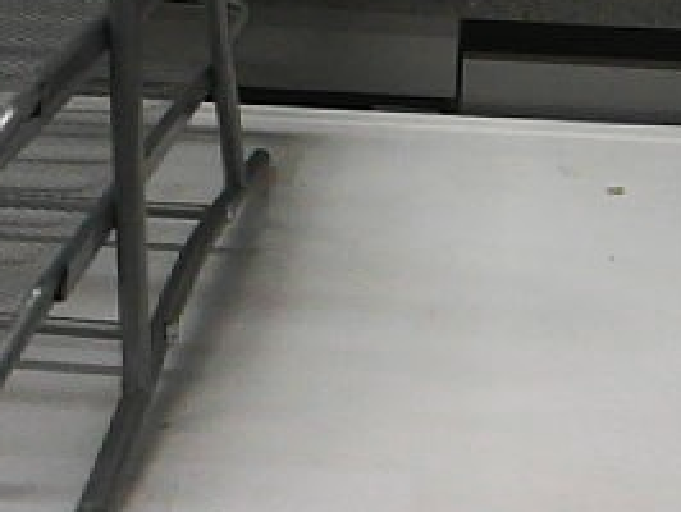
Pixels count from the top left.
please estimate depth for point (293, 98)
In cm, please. 71.0 centimeters.
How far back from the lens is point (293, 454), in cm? 42.7 centimeters.
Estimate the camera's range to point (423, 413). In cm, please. 44.7 centimeters.
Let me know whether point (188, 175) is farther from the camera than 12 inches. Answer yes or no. Yes.
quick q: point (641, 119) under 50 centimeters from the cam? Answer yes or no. No.
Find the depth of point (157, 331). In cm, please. 45.9 centimeters.
